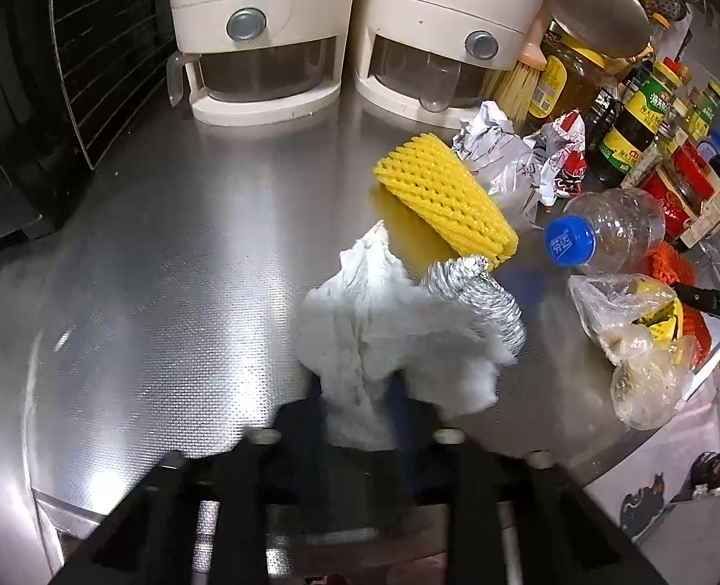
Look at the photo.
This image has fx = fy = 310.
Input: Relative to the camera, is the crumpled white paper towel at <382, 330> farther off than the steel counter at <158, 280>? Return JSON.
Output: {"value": false}
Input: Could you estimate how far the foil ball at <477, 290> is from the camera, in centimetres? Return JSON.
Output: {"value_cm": 12.0}
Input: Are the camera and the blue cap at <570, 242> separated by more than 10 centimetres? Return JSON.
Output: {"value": true}
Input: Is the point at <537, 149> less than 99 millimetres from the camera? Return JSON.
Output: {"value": false}
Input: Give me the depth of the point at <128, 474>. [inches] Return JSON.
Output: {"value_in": 3.6}
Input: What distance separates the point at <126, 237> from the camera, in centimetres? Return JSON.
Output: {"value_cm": 15.4}
